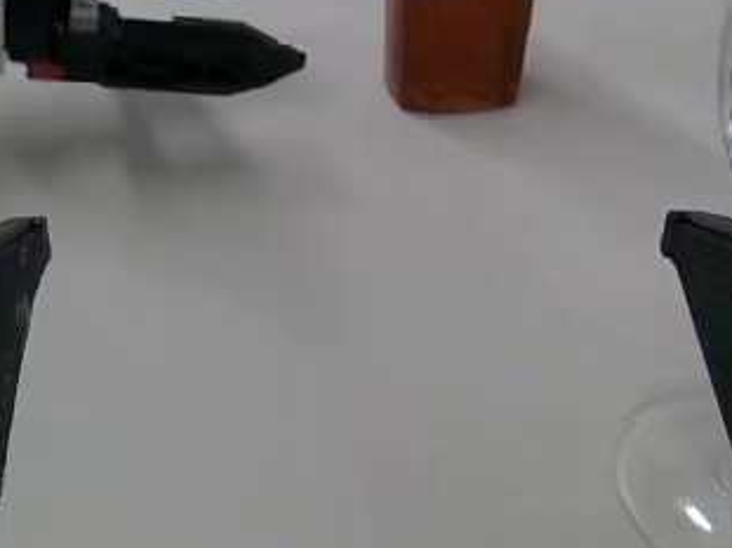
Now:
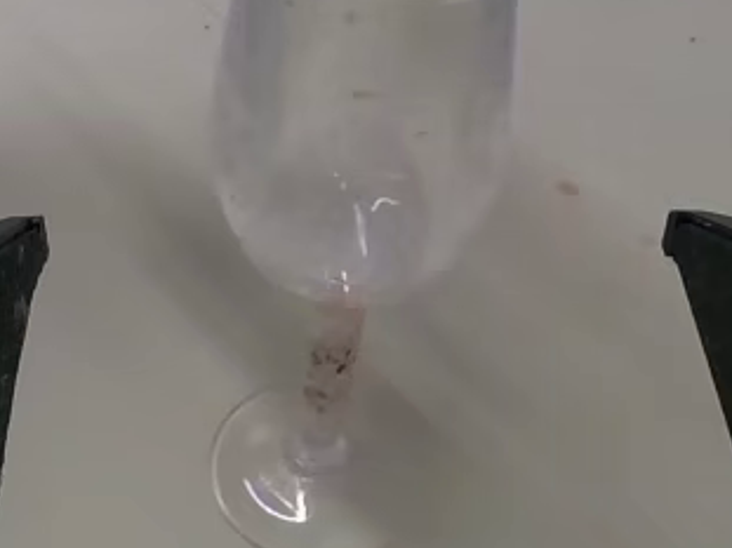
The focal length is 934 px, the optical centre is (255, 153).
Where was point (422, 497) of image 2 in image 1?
out of view
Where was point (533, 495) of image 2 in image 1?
out of view
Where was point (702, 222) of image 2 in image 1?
on the gripper
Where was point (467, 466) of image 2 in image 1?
out of view
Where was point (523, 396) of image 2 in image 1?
out of view
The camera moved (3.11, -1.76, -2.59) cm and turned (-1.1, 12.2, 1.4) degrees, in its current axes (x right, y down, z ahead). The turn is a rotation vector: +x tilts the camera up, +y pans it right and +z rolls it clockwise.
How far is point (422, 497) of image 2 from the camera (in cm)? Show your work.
Match in image 1: out of view, so can't triangulate
Depth ≈ 28.9 cm
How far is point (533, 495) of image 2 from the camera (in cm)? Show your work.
Match in image 1: out of view, so can't triangulate
Depth ≈ 29.2 cm
